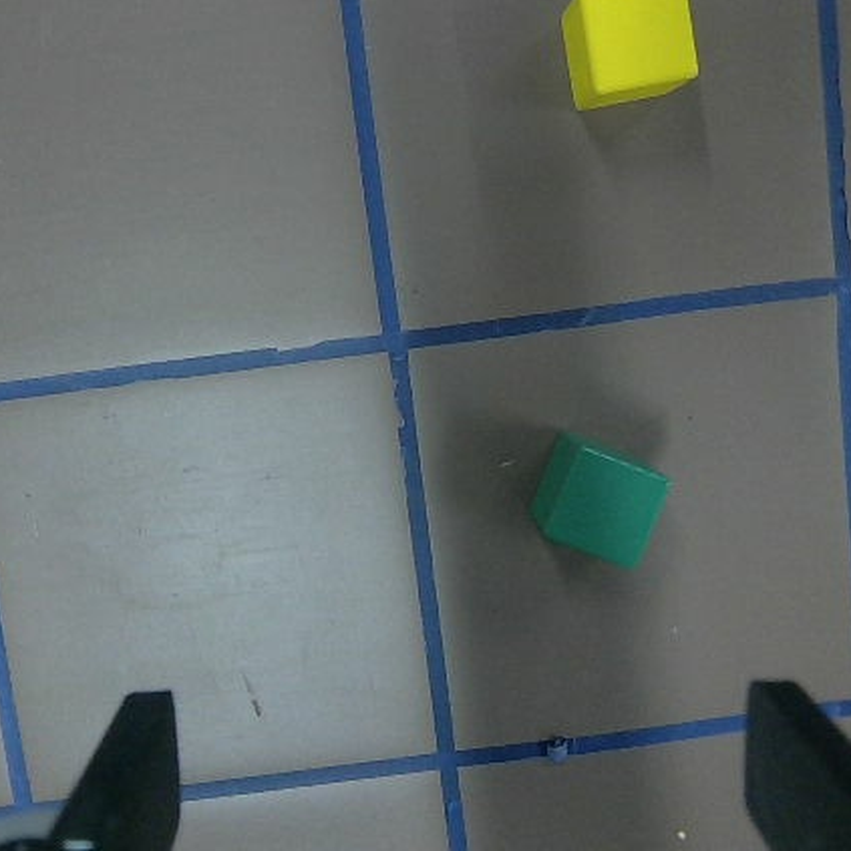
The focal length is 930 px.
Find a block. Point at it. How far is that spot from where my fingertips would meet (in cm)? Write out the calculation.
Where the fingertips would meet: pixel (453, 706), depth ≈ 16.0 cm
Block: pixel (628, 27), depth ≈ 43.2 cm
Ahead = object depth - fingertip depth = 43.2 - 16.0 = 27.2 cm
Right of the fingertips ≈ 10.2 cm
Down from the fingertips ≈ -21.7 cm
Distance = √(ahead² + right² + down²) = √(27.2² + 10.2² + (-21.7)²) = 36.3 cm
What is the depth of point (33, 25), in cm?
47.6
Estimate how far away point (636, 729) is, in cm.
52.4
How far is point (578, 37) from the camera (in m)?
0.448
